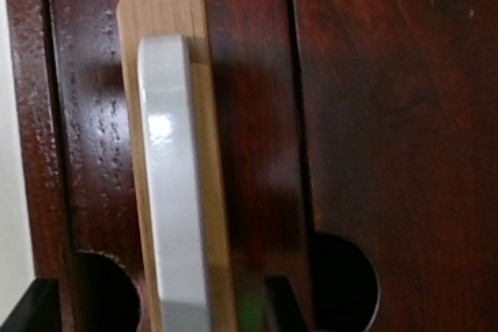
The arm brings its fingertips to the white handle at <174, 177> by translating the gripper 0.7 cm to the right, 3.4 cm up and 1.0 cm back.
